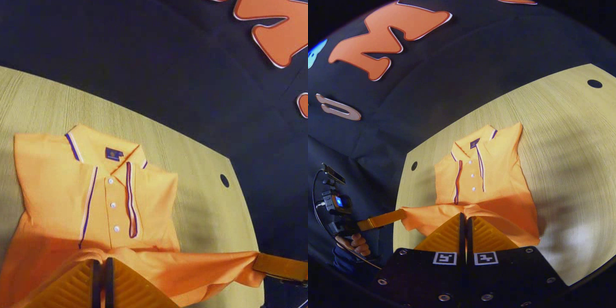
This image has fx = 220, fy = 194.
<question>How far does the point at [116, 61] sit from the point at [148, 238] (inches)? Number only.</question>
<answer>17.3</answer>
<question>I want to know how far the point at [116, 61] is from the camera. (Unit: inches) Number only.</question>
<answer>17.9</answer>
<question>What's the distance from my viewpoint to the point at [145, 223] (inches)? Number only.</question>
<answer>15.0</answer>
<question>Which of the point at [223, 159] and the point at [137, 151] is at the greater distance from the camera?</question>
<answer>point at [223, 159]</answer>
